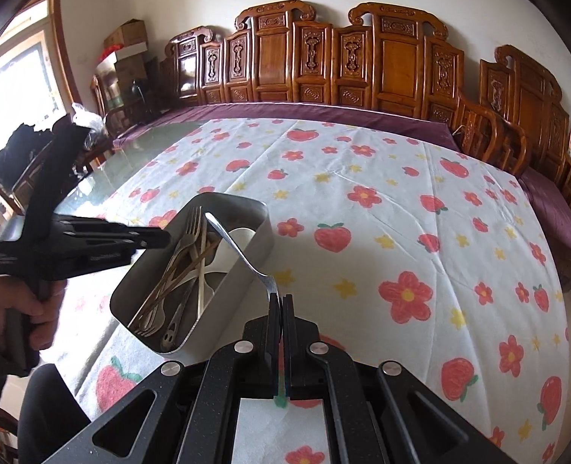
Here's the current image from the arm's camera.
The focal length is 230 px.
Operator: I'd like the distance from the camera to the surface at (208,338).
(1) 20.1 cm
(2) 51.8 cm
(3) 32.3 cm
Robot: (1) 20.1 cm
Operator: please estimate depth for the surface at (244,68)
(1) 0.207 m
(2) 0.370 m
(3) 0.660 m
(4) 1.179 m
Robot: (4) 1.179 m
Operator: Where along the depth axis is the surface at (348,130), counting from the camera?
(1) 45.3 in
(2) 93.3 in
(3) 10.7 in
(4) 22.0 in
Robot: (4) 22.0 in
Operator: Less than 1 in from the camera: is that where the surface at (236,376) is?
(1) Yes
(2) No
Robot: (2) No
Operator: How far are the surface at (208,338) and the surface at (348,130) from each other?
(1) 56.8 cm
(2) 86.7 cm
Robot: (1) 56.8 cm
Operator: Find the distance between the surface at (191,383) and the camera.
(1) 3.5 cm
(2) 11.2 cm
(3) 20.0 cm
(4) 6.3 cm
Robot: (4) 6.3 cm
